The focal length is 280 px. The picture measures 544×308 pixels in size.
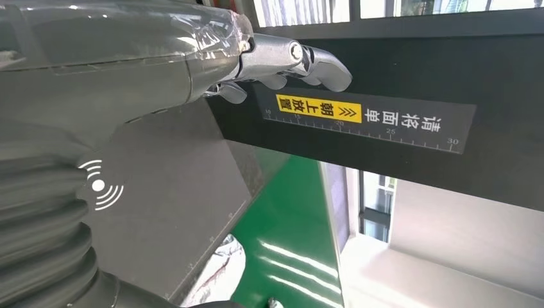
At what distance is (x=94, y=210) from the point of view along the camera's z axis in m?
0.273
